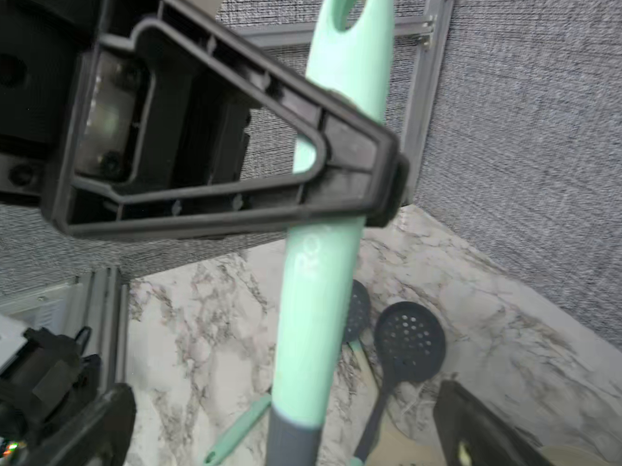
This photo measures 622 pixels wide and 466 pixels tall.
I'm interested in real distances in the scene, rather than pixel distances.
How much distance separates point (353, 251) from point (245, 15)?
0.604 m

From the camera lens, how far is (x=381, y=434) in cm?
41.2

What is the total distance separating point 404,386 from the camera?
0.466 meters

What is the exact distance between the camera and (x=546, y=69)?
55.2cm

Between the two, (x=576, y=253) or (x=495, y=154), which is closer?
(x=576, y=253)

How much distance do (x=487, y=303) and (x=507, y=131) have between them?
0.312 metres

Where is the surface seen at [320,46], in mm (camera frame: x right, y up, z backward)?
(2, 41, -72)

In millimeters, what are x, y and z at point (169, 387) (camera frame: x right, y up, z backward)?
(-210, -212, -447)

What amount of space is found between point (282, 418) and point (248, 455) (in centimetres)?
38.5

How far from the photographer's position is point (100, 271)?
0.638 meters

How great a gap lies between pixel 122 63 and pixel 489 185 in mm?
751

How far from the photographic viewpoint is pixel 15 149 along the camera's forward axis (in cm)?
7.4

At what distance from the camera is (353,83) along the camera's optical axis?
6.7 cm

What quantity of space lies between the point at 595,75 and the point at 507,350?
0.410 metres

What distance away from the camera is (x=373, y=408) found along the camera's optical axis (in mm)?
434

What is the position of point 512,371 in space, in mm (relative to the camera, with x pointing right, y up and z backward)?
(293, -189, -488)

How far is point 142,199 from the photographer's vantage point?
0.249 ft

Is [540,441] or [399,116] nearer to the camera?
[540,441]

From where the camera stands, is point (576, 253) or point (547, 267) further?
point (547, 267)

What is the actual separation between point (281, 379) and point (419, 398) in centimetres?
44.9

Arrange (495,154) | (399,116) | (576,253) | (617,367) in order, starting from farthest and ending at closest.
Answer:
1. (399,116)
2. (495,154)
3. (576,253)
4. (617,367)

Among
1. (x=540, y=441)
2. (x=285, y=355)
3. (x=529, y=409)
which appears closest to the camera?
(x=285, y=355)

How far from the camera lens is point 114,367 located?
0.468m
